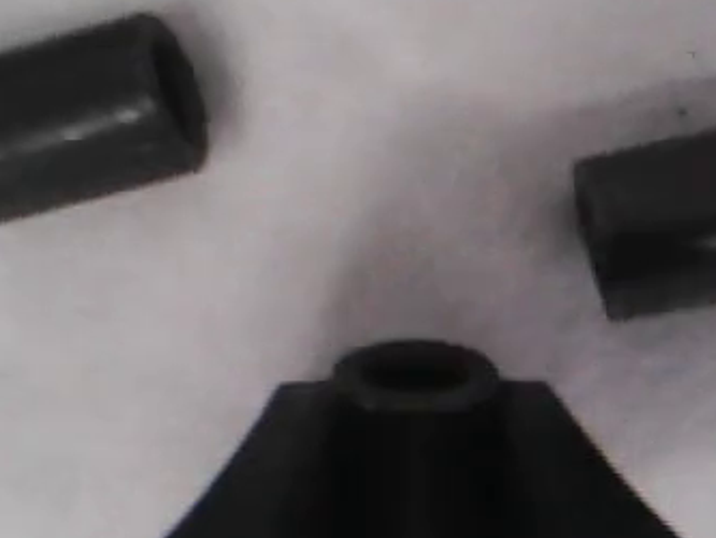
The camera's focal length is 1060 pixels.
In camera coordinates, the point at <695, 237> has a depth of 10.7 cm.
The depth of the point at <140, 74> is 10.9 cm.
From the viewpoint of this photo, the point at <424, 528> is 10.5 cm away.
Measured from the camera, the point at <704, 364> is 12.7 cm away.
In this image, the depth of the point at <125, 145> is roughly 11.0 cm.
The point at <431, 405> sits 10.3 cm from the camera.
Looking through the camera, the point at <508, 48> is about 11.9 cm away.
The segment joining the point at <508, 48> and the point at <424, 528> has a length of 5.3 cm.
